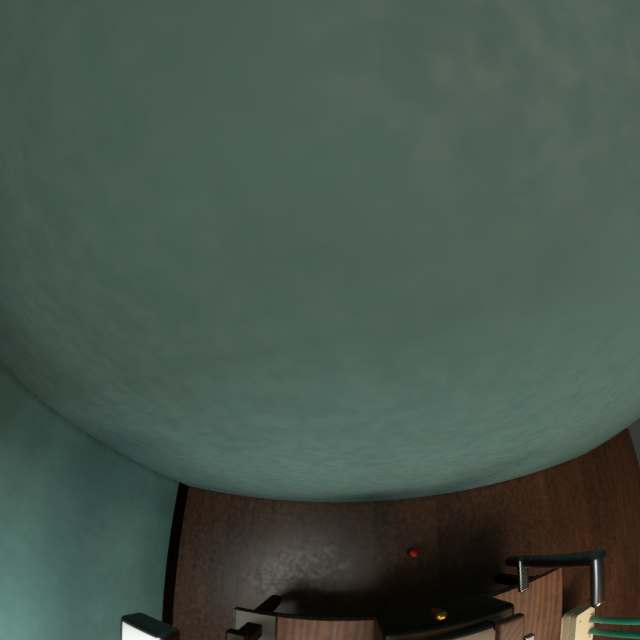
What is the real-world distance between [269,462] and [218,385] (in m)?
0.596

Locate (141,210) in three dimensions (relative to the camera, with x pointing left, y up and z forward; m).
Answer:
(0.185, 0.113, 0.230)

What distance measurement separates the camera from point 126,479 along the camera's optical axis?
1364 mm

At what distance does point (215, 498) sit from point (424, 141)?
279.8cm

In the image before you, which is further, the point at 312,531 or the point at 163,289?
the point at 312,531

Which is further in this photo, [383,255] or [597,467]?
[597,467]

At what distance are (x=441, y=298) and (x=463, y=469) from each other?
1248mm

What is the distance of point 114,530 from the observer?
1083mm

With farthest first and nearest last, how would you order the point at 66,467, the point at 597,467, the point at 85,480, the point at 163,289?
the point at 597,467, the point at 85,480, the point at 66,467, the point at 163,289

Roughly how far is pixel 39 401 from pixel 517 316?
5.880 ft

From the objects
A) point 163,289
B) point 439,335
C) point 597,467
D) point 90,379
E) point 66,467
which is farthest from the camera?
point 597,467

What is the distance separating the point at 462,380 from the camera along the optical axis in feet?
1.476

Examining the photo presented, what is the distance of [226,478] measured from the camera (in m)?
1.359

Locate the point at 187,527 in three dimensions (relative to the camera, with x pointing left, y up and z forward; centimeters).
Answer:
(121.7, -190.6, 184.2)

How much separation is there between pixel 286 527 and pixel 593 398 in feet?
7.628

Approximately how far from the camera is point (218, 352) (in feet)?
1.331

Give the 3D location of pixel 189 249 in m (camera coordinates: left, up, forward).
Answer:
(0.140, 0.076, 0.269)

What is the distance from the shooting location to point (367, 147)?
0.629ft

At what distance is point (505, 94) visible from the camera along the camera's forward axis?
0.137 meters

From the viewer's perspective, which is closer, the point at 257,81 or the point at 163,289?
the point at 257,81

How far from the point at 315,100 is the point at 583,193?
0.958 ft

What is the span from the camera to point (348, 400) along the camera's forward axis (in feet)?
1.657

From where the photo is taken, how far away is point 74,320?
0.367 meters
